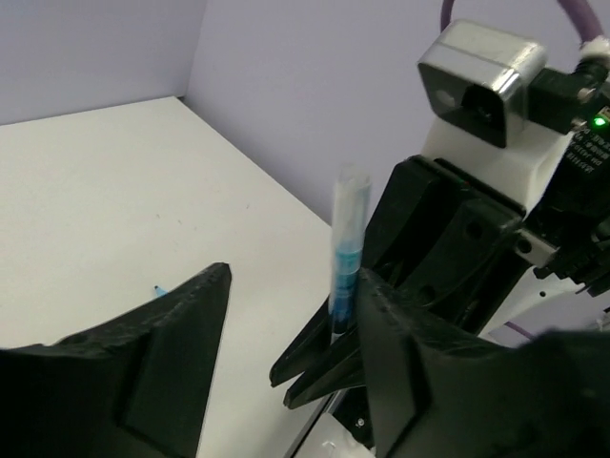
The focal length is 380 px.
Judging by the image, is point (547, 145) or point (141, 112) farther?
point (141, 112)

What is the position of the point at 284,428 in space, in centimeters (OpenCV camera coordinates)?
(-2.7, 25.8, 48.9)

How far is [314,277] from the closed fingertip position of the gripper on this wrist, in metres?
0.552

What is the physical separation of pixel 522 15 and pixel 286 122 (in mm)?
462

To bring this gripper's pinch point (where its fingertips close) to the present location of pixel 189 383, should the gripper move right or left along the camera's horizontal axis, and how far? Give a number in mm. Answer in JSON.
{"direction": "left", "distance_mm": 26}

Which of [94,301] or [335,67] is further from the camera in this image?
[335,67]

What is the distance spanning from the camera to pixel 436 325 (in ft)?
0.284

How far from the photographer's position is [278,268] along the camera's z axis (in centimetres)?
67.5

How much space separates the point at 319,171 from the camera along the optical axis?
2.706 ft

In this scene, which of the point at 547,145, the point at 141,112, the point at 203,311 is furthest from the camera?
the point at 141,112

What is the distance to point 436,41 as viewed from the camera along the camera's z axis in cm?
14.9

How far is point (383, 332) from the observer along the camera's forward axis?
9.5 centimetres

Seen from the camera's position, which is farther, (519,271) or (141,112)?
(141,112)

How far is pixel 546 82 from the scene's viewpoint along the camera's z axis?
0.433 ft

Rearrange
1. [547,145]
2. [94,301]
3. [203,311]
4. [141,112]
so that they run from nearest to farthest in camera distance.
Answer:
[203,311]
[547,145]
[94,301]
[141,112]

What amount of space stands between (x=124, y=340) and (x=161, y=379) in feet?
0.052

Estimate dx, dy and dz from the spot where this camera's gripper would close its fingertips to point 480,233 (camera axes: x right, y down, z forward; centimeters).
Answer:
(7.8, -1.6, 0.3)

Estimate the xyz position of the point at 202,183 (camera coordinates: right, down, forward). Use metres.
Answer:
(-0.203, -0.096, 0.741)

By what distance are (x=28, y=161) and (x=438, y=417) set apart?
73.2 cm

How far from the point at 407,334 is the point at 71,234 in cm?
59.5

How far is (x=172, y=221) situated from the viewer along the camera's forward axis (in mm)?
643

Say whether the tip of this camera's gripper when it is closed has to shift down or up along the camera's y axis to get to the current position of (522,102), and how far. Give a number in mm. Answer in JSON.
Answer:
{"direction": "up", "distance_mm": 65}

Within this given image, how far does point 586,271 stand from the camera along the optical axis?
0.253 meters

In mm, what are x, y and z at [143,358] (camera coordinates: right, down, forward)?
(-32, 25, 74)

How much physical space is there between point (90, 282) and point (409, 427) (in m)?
0.539

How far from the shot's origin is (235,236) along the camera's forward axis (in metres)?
0.684

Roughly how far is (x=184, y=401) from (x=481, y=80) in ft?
0.469
